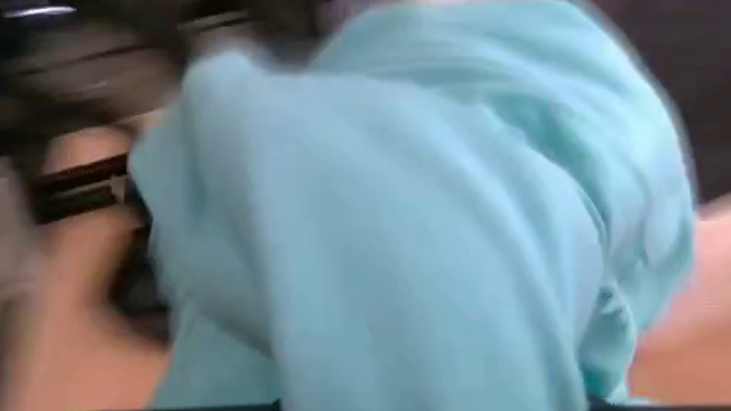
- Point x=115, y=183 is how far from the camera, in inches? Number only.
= 25.4
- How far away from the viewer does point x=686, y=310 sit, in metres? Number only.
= 0.344
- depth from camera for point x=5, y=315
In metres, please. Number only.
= 0.530
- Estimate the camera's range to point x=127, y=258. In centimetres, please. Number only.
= 55.7
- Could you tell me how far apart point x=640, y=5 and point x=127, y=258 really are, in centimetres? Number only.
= 59.1
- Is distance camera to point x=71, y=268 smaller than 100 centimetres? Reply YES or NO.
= YES
